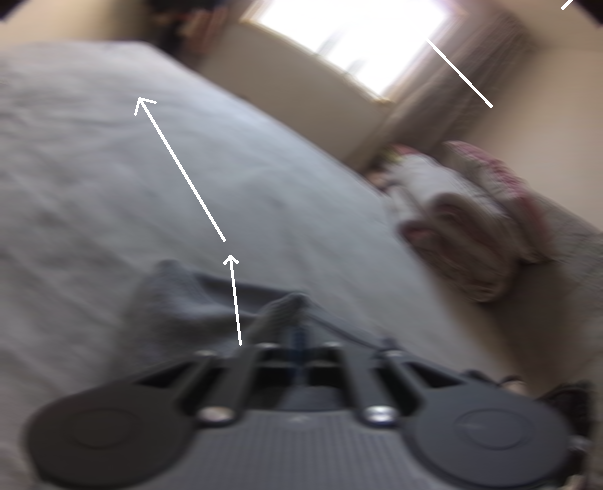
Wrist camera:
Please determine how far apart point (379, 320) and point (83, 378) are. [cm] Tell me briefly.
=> Straight-line distance, point (379, 320) to point (83, 378): 35.3 cm.
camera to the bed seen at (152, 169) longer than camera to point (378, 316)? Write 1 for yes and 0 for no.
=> 0
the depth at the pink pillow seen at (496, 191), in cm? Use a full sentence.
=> The pink pillow seen at (496, 191) sits 80.7 cm from the camera.
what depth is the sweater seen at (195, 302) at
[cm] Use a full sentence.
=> The range from the camera to the sweater seen at (195, 302) is 18.6 cm.
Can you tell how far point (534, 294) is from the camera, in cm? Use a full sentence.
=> As far as I can tell, point (534, 294) is 77.5 cm from the camera.
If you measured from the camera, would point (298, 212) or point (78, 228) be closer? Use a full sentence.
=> Comparing how far point (298, 212) and point (78, 228) are from the camera, the nearer is point (78, 228).
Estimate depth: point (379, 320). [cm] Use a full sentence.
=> From the lens, point (379, 320) is about 37.9 cm away.
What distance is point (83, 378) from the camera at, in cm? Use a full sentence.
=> In this image, the depth of point (83, 378) is roughly 11.7 cm.
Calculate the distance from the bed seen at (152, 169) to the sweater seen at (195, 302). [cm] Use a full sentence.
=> The straight-line distance between the bed seen at (152, 169) and the sweater seen at (195, 302) is 22.0 cm.
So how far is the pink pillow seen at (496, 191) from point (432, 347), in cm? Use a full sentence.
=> The straight-line distance between the pink pillow seen at (496, 191) and point (432, 347) is 74.2 cm.
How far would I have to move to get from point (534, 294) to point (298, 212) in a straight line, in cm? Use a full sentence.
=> Taking depth into account, point (534, 294) and point (298, 212) are 95.2 cm apart.
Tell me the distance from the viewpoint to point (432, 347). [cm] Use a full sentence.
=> In this image, the depth of point (432, 347) is roughly 42.4 cm.
